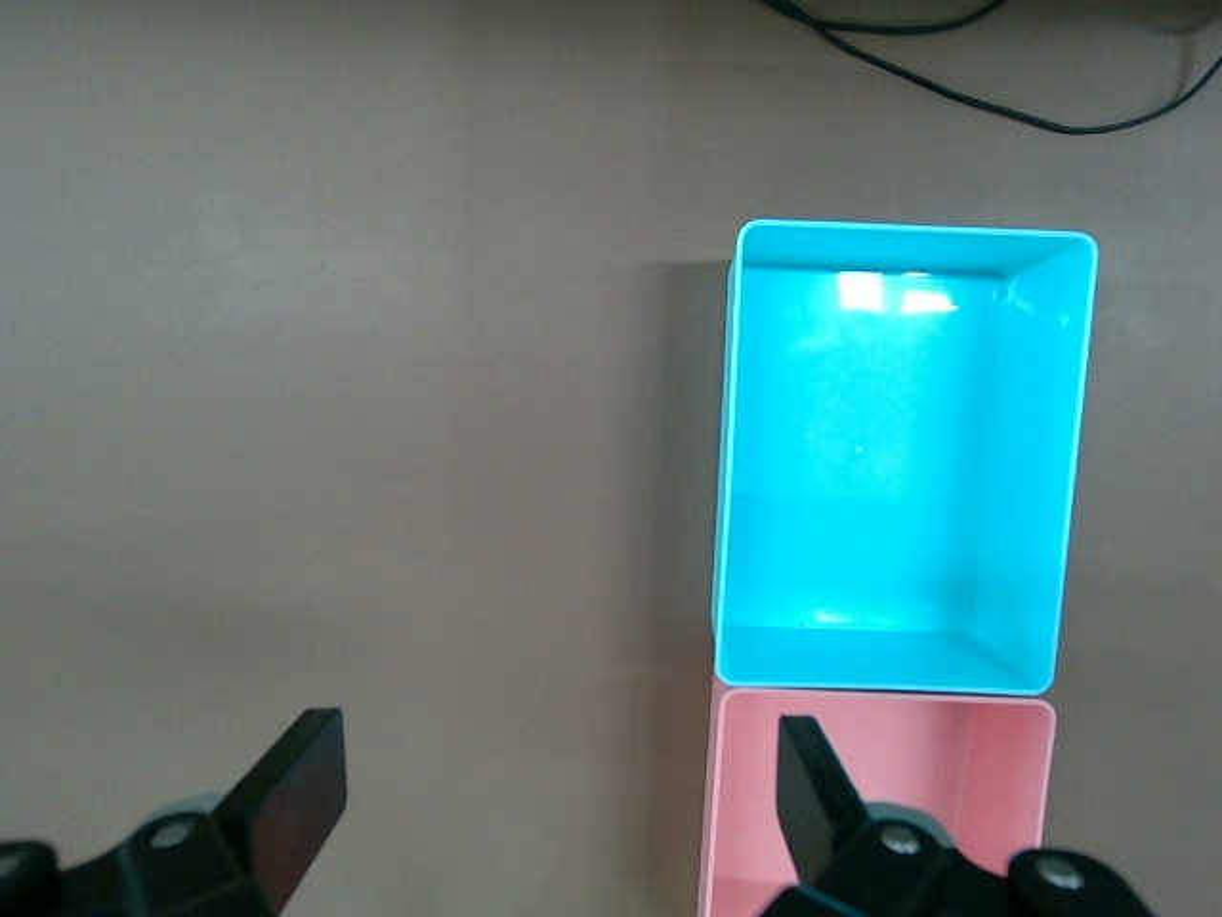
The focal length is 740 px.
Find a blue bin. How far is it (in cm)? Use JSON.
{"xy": [905, 362], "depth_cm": 59.4}
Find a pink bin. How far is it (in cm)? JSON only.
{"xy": [961, 759], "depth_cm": 62.3}
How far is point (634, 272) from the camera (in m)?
0.59
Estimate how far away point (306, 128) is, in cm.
57.7
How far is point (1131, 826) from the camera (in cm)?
63.0
